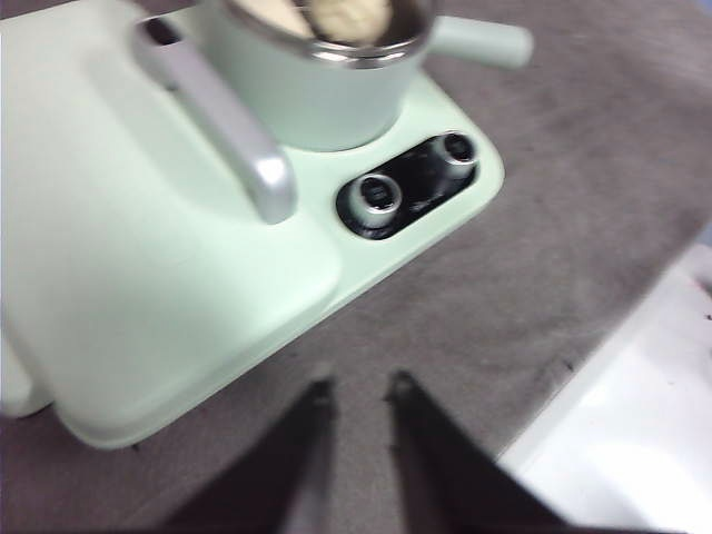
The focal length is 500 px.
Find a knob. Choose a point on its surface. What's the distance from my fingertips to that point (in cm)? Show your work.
Where the fingertips would meet: at (368, 388), depth ≈ 12.3 cm
Knob: at (374, 194), depth ≈ 34.1 cm
Forward = object depth − fingertip depth = 34.1 − 12.3 = 21.8 cm
Right of the fingertips ≈ 0.6 cm
Down from the fingertips ≈ -7.9 cm
Total distance = √(forward² + right² + down²) = √(21.8² + 0.6² + (-7.9)²) = 23.2 cm
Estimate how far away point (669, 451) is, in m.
0.395
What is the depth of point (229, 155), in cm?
27.7
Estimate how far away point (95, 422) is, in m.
0.229
